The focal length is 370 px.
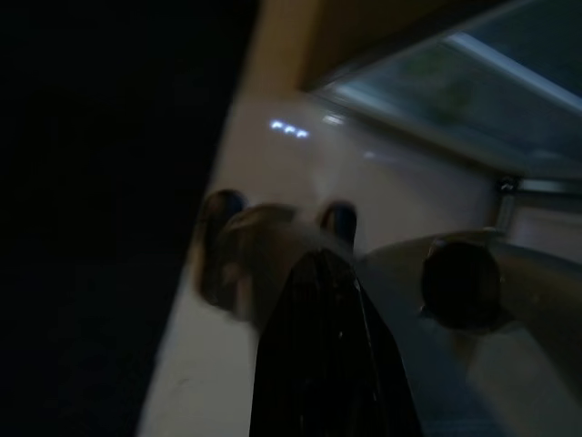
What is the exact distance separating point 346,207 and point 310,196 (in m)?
0.07

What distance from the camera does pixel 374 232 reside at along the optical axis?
685 millimetres

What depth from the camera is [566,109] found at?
380mm

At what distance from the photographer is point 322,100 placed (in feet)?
1.94

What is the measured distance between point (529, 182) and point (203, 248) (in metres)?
0.62

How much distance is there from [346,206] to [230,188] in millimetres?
210

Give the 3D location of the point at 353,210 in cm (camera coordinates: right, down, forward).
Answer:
(11.3, -1.6, 65.6)

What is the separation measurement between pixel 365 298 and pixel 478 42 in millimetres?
305

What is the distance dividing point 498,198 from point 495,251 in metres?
0.49

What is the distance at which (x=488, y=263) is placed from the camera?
0.33 m

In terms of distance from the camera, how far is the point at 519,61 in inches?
12.47

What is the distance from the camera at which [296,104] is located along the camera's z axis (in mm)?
579

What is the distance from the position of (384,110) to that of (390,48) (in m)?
0.24

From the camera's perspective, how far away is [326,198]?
0.64 meters

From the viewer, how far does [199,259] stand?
0.57 m

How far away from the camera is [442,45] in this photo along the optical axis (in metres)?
0.32

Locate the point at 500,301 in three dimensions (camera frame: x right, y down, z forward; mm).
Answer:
(188, 73, 322)

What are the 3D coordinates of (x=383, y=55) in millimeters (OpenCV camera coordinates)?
(90, -159, 349)
